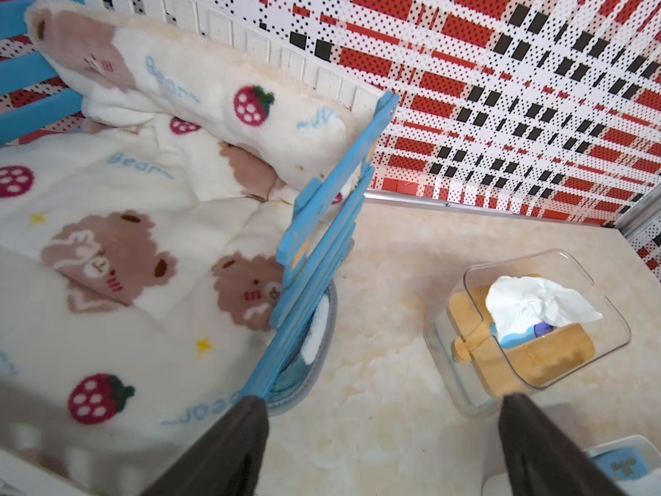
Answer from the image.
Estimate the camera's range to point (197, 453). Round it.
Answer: 0.08 m
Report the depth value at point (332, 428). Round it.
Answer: 0.30 m
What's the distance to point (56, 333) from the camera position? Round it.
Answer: 0.24 m
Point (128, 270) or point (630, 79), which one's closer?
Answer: point (128, 270)
